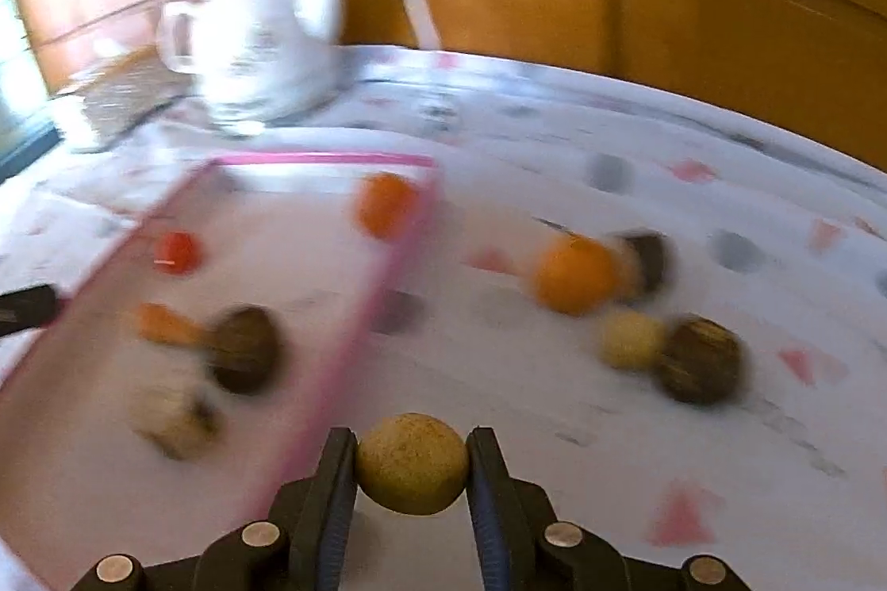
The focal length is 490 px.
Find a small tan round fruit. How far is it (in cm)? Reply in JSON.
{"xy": [413, 464], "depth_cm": 10.3}
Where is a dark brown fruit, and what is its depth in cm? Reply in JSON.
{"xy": [700, 364], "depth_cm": 18.3}
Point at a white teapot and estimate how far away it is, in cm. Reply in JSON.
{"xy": [263, 59], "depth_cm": 40.4}
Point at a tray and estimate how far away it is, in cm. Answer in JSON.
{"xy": [52, 464], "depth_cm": 19.5}
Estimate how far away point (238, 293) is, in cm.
26.9
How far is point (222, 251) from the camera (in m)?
0.300
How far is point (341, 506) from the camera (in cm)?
9.7
